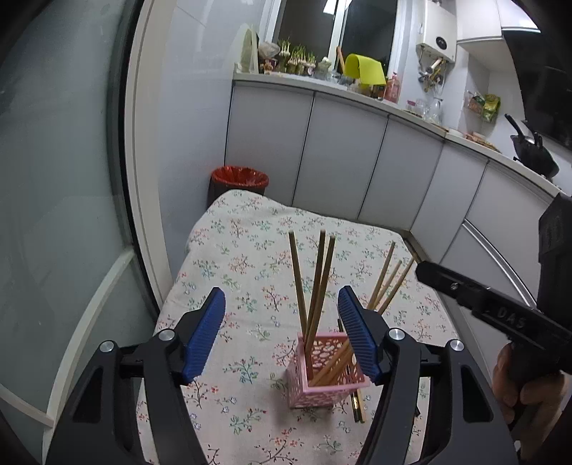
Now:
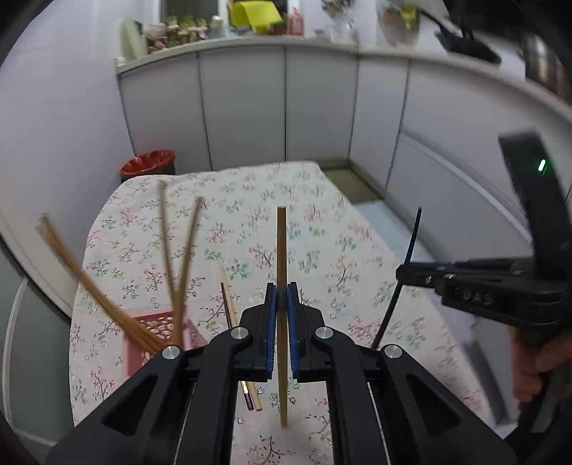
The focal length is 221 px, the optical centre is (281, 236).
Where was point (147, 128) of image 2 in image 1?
[245, 144]
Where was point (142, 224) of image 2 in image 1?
[254, 241]
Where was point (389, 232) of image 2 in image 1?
hidden
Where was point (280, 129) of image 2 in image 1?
[362, 189]
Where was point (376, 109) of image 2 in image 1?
[448, 195]
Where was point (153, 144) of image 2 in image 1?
[245, 161]
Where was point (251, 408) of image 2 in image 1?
[357, 420]
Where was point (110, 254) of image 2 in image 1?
[218, 258]
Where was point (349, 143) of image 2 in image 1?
[414, 217]
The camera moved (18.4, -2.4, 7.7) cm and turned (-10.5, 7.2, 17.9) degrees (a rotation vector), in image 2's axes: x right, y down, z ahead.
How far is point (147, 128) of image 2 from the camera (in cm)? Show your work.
Match in image 1: (245, 144)
Lens distortion: too large to triangulate
Depth: about 83.7 cm
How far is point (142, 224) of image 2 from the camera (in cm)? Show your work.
Match in image 1: (254, 241)
Lens distortion: too large to triangulate
Depth: about 43.8 cm
